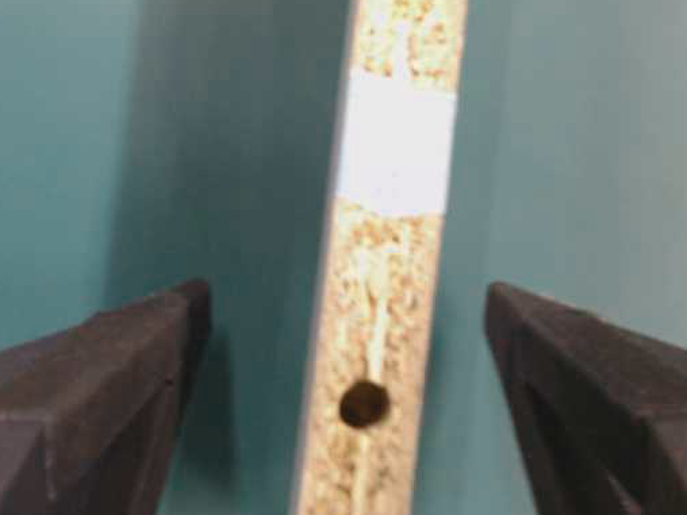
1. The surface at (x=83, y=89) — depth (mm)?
Around 166 millimetres.
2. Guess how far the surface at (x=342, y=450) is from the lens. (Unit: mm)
Around 118 millimetres.
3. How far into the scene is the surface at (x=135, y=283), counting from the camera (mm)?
Around 164 millimetres.
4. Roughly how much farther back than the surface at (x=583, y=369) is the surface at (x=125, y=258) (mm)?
Around 65 millimetres.
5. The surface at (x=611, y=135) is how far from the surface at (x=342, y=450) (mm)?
Around 93 millimetres.
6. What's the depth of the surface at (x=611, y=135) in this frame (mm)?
Around 174 millimetres.
